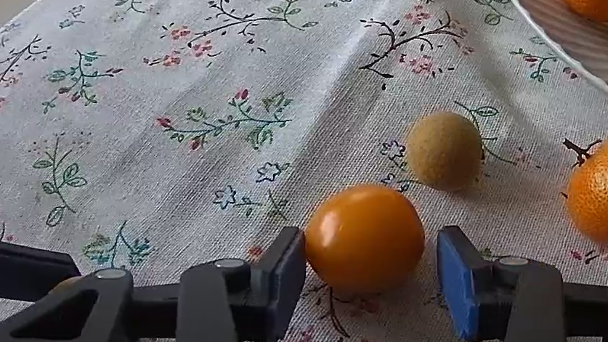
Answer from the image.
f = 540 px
- Where in the image can you see a smooth orange fruit? Format: JSON
- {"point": [365, 238]}
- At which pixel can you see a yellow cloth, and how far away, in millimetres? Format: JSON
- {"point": null, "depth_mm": null}
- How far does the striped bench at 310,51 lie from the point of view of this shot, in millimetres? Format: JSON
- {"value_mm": null}
- Does the photo show a tan round fruit? Format: JSON
- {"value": true}
